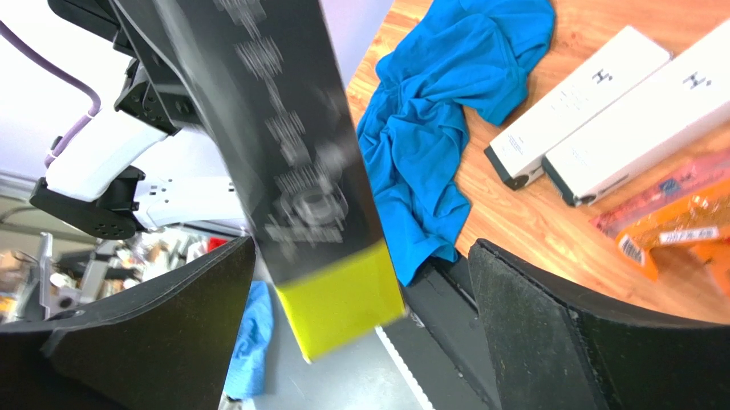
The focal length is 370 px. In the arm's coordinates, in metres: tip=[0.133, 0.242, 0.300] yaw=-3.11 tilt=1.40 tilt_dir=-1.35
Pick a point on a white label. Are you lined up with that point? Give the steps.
White label: at (700, 234)
Spot straight below the gripper: (599, 316)
Offset right in the picture ~ 0.087 m
Offset up in the picture ~ 0.045 m
Picture right, in the arm's axes = (cos(yaw), sin(yaw)) = (cos(-3.11), sin(-3.11)) = (-1.000, -0.032)
Picture up, in the arm's axes = (-sin(yaw), cos(yaw)) = (0.032, -1.000)
Move = offset right * picture right + offset up * picture up = 0.087 * (-1.000, -0.032) + 0.045 * (0.032, -1.000) = (-0.086, -0.048) m
Target = tip + move = (0.133, 0.242) + (-0.086, -0.048) = (0.047, 0.194) m
Length of the move = sqrt((-0.086)**2 + (-0.048)**2) = 0.098 m
Lined up (within 0.02 m)? 0.098 >= 0.02, so no
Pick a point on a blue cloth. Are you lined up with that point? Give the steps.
Blue cloth: at (465, 58)
Spot straight below the gripper: (599, 316)
Offset right in the picture ~ -0.069 m
Offset up in the picture ~ 0.340 m
Picture right, in the arm's axes = (cos(yaw), sin(yaw)) = (cos(-3.11), sin(-3.11)) = (-1.000, -0.032)
Picture up, in the arm's axes = (-sin(yaw), cos(yaw)) = (0.032, -1.000)
Move = offset right * picture right + offset up * picture up = -0.069 * (-1.000, -0.032) + 0.340 * (0.032, -1.000) = (0.080, -0.338) m
Target = tip + move = (0.133, 0.242) + (0.080, -0.338) = (0.213, -0.096) m
Length of the move = sqrt(0.080**2 + (-0.338)**2) = 0.347 m
Lined up (within 0.02 m)? 0.347 >= 0.02, so no
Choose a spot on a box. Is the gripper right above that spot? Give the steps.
Box: at (629, 57)
Spot straight below the gripper: (599, 316)
Offset right in the picture ~ 0.091 m
Offset up in the picture ~ 0.213 m
Picture right, in the arm's axes = (cos(yaw), sin(yaw)) = (cos(-3.11), sin(-3.11)) = (-1.000, -0.032)
Picture up, in the arm's axes = (-sin(yaw), cos(yaw)) = (0.032, -1.000)
Move = offset right * picture right + offset up * picture up = 0.091 * (-1.000, -0.032) + 0.213 * (0.032, -1.000) = (-0.084, -0.216) m
Target = tip + move = (0.133, 0.242) + (-0.084, -0.216) = (0.049, 0.026) m
Length of the move = sqrt((-0.084)**2 + (-0.216)**2) = 0.232 m
Lined up (within 0.02 m)? 0.232 >= 0.02, so no
